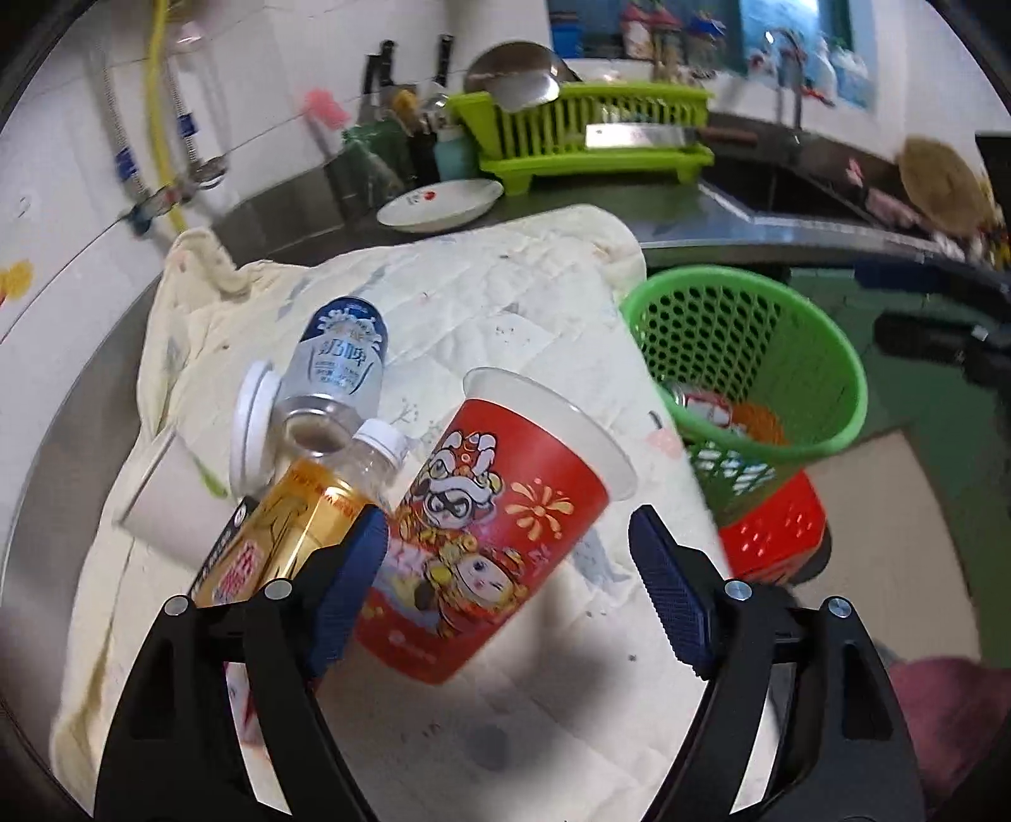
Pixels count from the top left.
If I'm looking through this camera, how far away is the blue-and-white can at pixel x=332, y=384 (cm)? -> Close to 20.1 cm.
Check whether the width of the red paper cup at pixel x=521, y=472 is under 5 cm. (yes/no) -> no
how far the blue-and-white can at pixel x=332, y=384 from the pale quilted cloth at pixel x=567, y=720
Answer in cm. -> Approximately 20.7 cm.
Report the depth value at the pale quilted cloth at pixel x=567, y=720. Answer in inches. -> 5.0 in or so.
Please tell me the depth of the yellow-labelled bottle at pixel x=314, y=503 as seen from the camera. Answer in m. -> The yellow-labelled bottle at pixel x=314, y=503 sits about 0.147 m away.
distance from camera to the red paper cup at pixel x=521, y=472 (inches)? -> Approximately 5.1 in.
